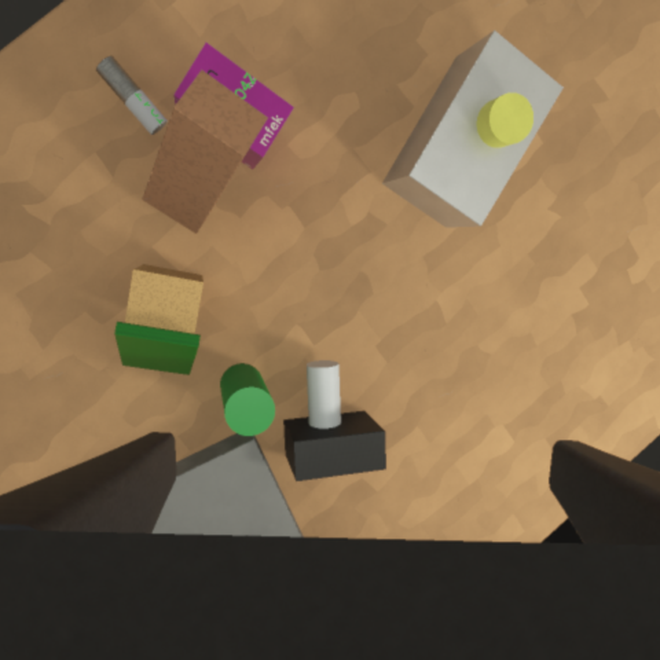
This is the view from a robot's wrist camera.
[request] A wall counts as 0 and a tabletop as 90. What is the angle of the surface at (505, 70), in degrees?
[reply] 90°.
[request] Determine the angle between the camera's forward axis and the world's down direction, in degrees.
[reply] 17°.
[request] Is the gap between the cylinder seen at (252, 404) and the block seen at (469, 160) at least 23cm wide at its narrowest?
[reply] No.
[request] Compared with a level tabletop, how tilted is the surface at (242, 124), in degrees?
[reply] 28°.
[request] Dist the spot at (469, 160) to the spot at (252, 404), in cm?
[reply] 21cm.
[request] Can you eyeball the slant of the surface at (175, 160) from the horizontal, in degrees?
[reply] 62°.
